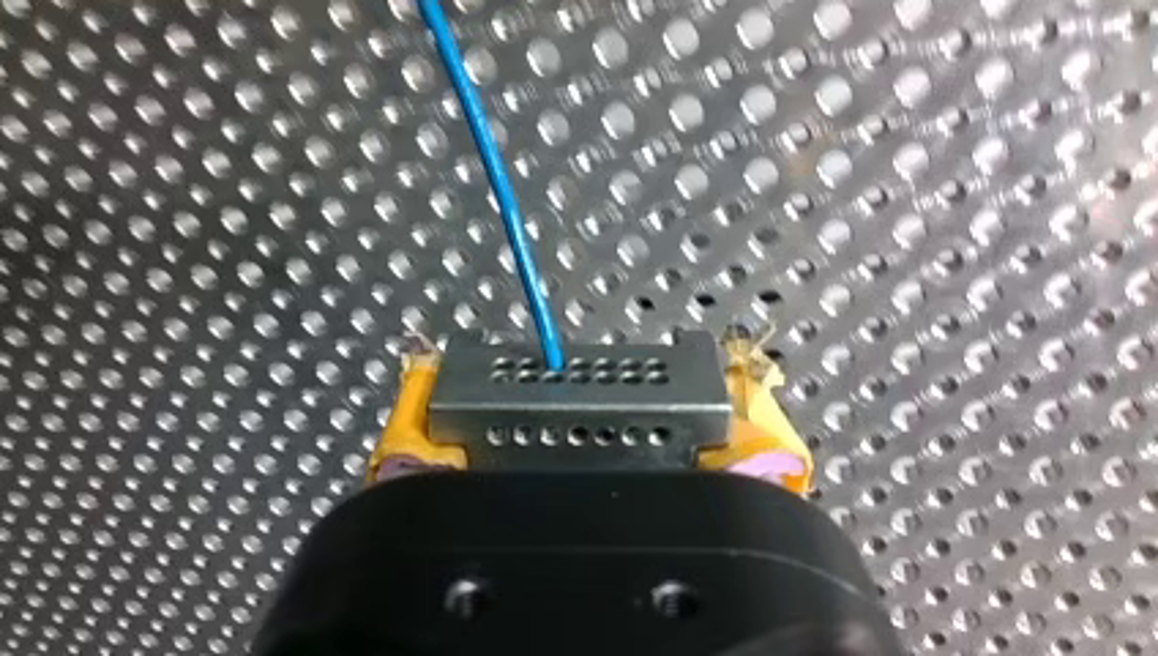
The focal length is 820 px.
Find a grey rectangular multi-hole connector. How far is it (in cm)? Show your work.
Position in the image: (629, 411)
Edges: (429, 408), (727, 398)
Size in pixels = sqrt((727 - 429)^2 + (408 - 398)^2) = 298 px
True size: about 4.3 cm
Distance = focal length * true size / size in pixels = 820 * 4.3 / 298 = 11.8 cm
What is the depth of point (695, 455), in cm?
11.9
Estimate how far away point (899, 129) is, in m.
0.224
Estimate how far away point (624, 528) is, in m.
0.080
